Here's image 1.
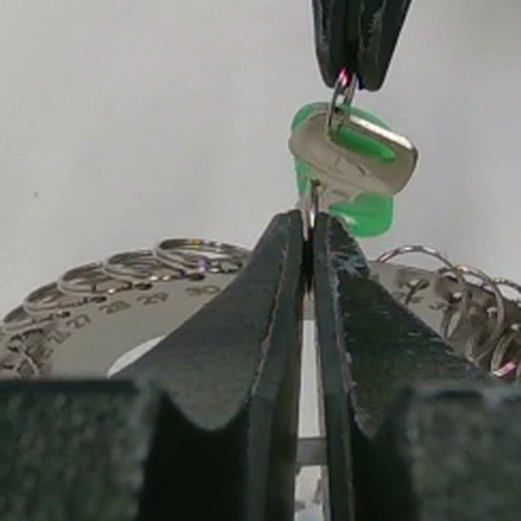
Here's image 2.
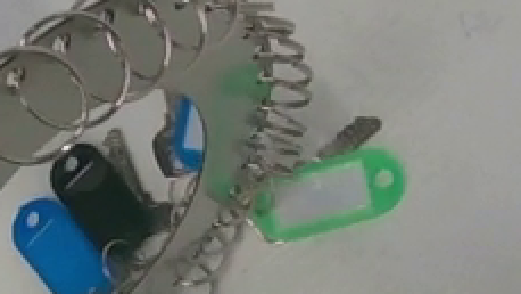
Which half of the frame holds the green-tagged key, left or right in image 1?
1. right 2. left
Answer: 1
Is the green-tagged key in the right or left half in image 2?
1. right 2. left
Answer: 1
